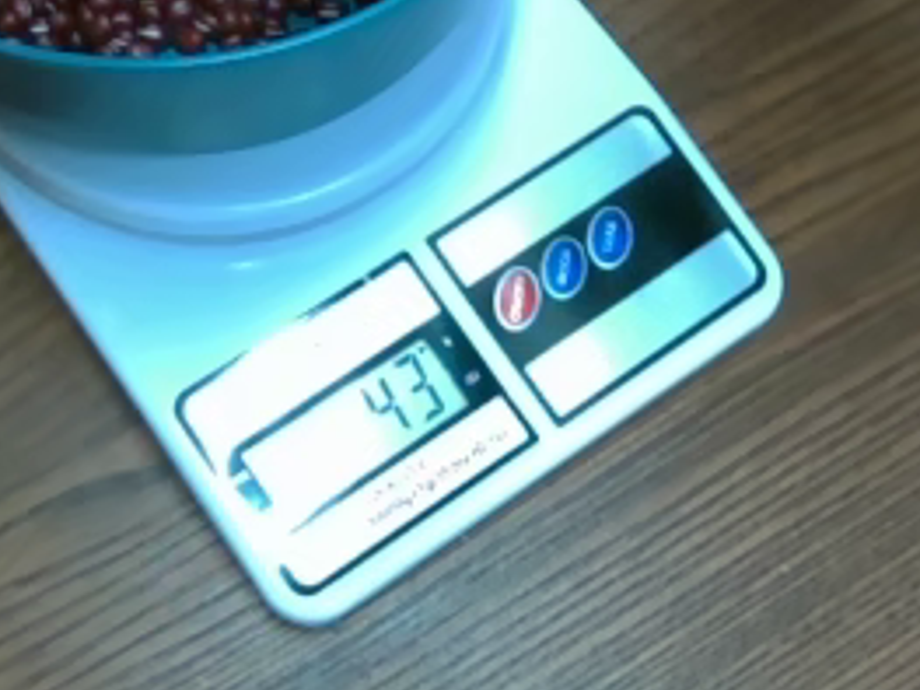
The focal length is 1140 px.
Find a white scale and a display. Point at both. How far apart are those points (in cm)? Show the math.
White scale: at (390, 299), depth ≈ 27.1 cm
Display: at (383, 411), depth ≈ 26.7 cm
Difference in the image plane ≈ 2.7 cm
Depth difference = 27.1 − 26.7 = 0.4 cm
Total distance = √(difference in the image plane² + depth difference²) = √(2.7² + 0.4²) = 2.7 cm
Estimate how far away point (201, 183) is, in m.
0.26
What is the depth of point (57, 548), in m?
0.28
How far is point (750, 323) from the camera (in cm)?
28.0
